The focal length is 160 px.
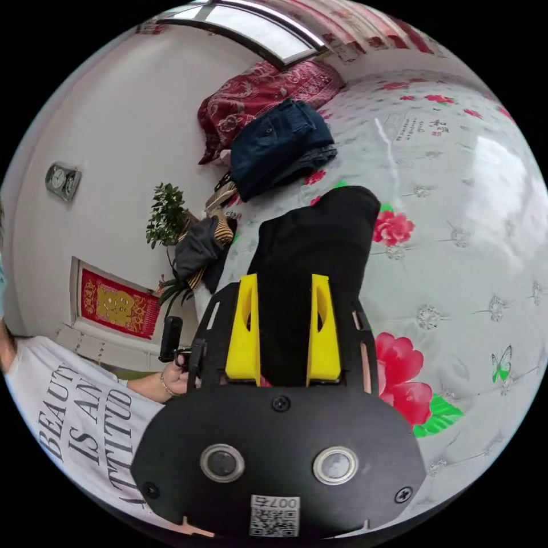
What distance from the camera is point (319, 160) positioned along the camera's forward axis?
0.41m

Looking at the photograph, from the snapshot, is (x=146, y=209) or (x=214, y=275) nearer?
(x=214, y=275)

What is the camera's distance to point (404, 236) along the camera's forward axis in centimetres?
19.2

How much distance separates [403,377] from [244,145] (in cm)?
71.3

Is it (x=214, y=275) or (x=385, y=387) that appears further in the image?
(x=214, y=275)

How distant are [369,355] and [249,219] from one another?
629 mm

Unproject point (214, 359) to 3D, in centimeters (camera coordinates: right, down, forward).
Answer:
(-2.7, 3.5, 6.4)

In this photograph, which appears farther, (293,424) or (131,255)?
(131,255)

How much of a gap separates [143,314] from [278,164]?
2.29 meters

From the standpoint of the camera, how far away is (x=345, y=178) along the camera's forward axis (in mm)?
330

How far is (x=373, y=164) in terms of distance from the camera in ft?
0.93

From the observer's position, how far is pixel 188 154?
942 millimetres

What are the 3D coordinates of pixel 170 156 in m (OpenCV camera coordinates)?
(-0.832, -0.984, 0.887)

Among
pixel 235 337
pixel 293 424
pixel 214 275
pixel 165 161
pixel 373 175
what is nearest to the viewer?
pixel 293 424

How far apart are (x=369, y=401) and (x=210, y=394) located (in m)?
0.06

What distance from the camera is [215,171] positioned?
3.635ft

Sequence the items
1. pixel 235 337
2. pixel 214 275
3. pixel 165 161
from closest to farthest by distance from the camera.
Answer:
pixel 235 337 → pixel 214 275 → pixel 165 161

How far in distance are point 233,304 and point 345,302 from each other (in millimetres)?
64

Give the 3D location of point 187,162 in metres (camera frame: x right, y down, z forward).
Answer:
(-0.710, -0.943, 0.978)

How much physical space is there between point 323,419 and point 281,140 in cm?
53.9

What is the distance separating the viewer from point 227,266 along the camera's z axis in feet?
1.91

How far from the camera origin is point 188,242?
0.61 m

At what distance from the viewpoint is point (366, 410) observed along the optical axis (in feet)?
0.13
